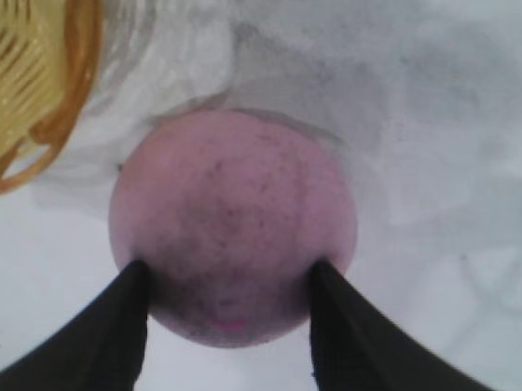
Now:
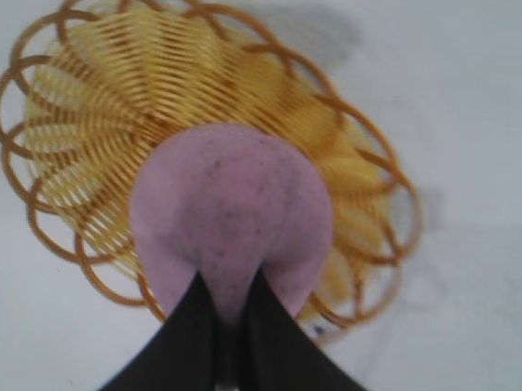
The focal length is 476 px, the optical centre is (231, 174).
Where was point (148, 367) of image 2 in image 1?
on the gripper
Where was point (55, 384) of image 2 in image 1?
out of view
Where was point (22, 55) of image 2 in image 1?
out of view
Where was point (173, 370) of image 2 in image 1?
on the gripper
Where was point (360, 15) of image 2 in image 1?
out of view
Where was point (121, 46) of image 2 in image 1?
out of view
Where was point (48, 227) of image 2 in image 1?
out of view
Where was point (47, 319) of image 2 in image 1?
out of view
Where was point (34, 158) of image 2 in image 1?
out of view
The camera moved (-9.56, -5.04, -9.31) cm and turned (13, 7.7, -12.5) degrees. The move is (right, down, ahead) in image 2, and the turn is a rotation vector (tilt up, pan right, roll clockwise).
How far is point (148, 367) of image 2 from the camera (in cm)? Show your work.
Same point in image 1: it moves with the camera, so can't triangulate
Estimated depth ≈ 7.6 cm
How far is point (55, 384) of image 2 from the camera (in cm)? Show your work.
Same point in image 1: out of view, so can't triangulate
Estimated depth ≈ 24.5 cm
